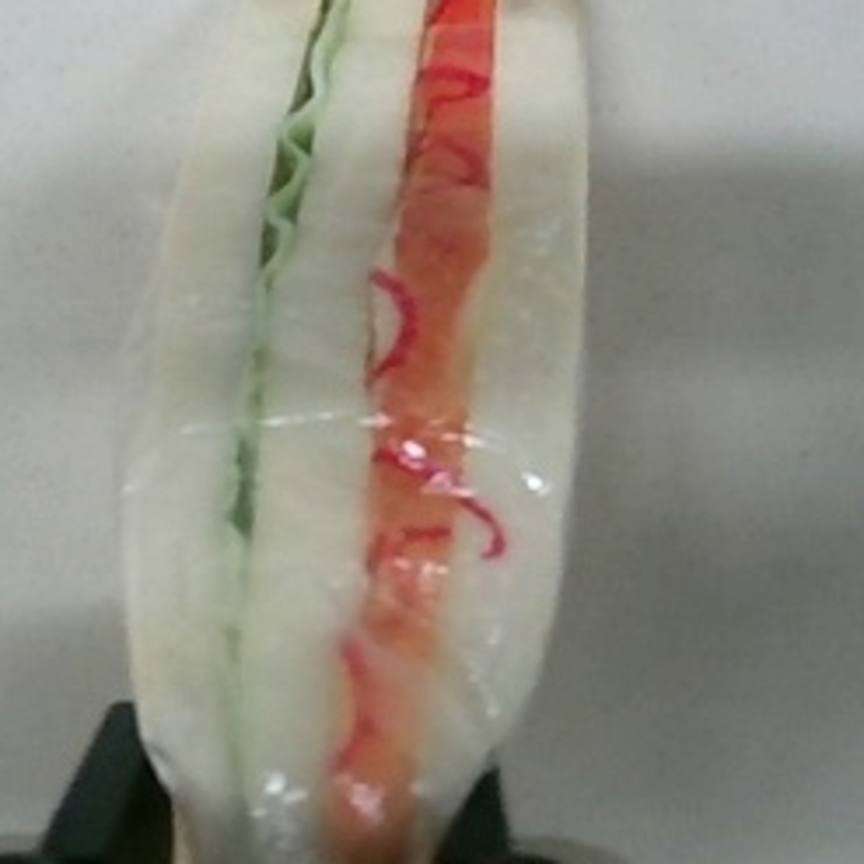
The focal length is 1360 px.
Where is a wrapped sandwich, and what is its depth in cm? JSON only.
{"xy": [362, 466], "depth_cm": 14.7}
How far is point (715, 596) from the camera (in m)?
0.22
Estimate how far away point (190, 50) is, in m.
0.20
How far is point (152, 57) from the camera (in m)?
0.20
